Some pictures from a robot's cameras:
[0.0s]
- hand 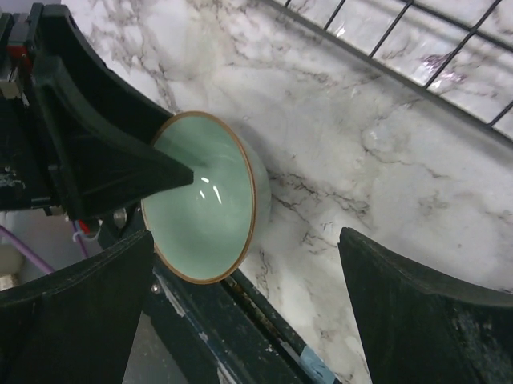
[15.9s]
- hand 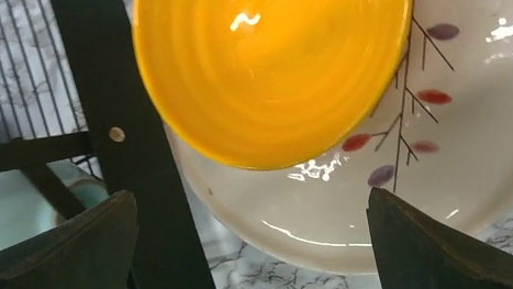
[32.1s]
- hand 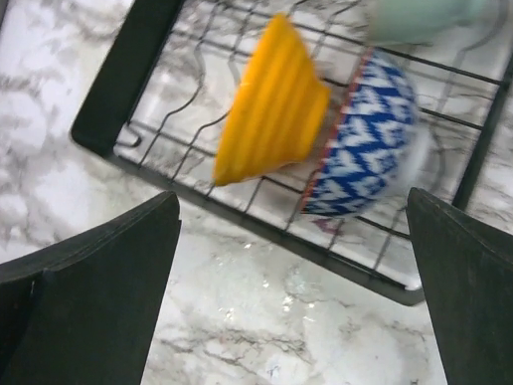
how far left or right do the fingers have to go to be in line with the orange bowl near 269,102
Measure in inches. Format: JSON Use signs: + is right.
{"right_in": -0.6}

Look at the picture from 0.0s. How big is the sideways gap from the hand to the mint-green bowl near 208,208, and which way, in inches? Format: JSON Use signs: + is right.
{"right_in": -1.4}

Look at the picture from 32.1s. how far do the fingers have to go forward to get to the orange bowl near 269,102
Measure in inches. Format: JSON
{"value_in": 3.2}

